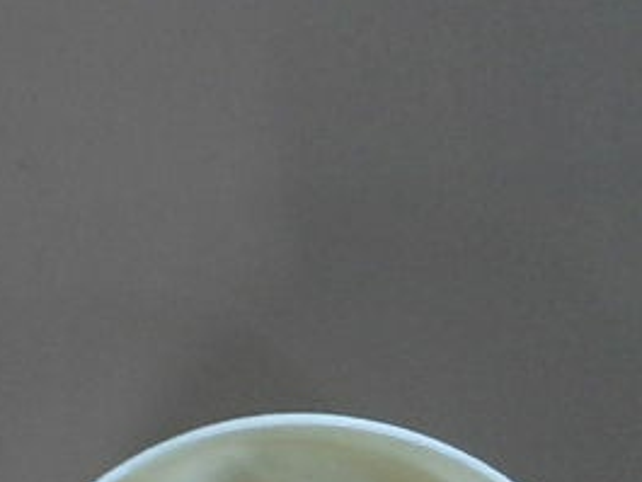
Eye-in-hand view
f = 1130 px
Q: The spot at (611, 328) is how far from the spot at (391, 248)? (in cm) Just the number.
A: 4.9
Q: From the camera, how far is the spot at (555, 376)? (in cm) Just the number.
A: 24.6
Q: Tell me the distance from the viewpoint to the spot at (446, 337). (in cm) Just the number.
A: 24.2
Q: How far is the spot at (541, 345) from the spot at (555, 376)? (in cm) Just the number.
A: 0.7
